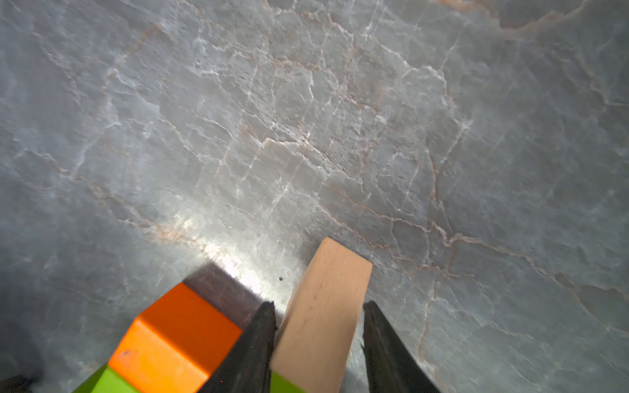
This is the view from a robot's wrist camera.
(1) Work out how far the spot at (x=102, y=224) is from the camera's viewpoint. I need it in cm. Number only.
Solution: 13
(2) Find the depth of the orange corner brick seen at (x=177, y=333). I need it in cm. Number only.
Solution: 10
(3) Estimate how far from the lens the spot at (x=541, y=104) is. I need it in cm. Number only.
Solution: 10
(4) What's the depth to the spot at (x=233, y=125)? I need it in cm. Number only.
Solution: 12
(5) Find the real distance, not the image one, between the orange corner brick seen at (x=177, y=333) and the spot at (x=102, y=224). I need it in cm. Number only.
Solution: 8
(6) In three-dimensional space, how far apart are the spot at (x=362, y=236) and the spot at (x=233, y=125)? I need it in cm. Number only.
Solution: 9
(7) depth of the spot at (x=426, y=236)
I need it in cm. Number only.
Solution: 11
